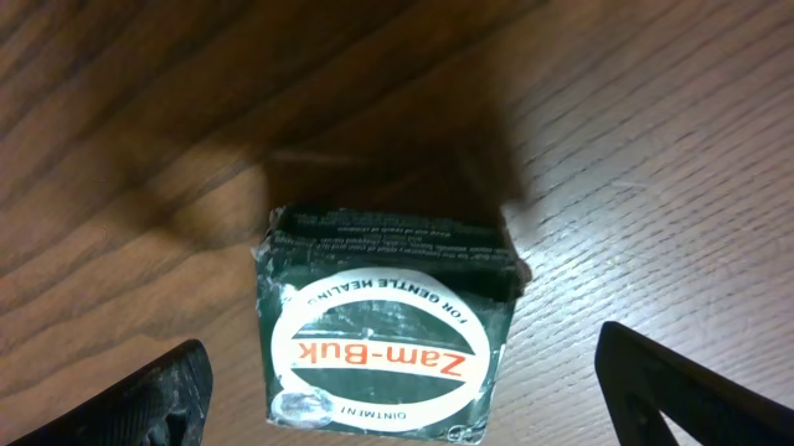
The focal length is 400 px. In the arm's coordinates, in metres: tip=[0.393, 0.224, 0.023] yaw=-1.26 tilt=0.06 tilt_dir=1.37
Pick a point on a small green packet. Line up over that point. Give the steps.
Small green packet: at (392, 289)
Spot straight below the gripper: (394, 346)
Gap right in the picture ≈ -0.001 m
Gap up in the picture ≈ 0.017 m
Picture right, in the arm's axes = (cos(yaw), sin(yaw)) = (cos(-1.26), sin(-1.26)) = (0.306, -0.952)
Picture up, in the arm's axes = (-sin(yaw), cos(yaw)) = (0.952, 0.306)
Move = gap right × picture right + gap up × picture up = -0.001 × (0.306, -0.952) + 0.017 × (0.952, 0.306) = (0.016, 0.006) m
Goal = tip + move = (0.393, 0.224) + (0.016, 0.006) = (0.409, 0.230) m
Distance to move = √(0.016² + 0.006²) = 0.017 m
Already lined up (within 0.02 m)? 0.017 < 0.02, so yes
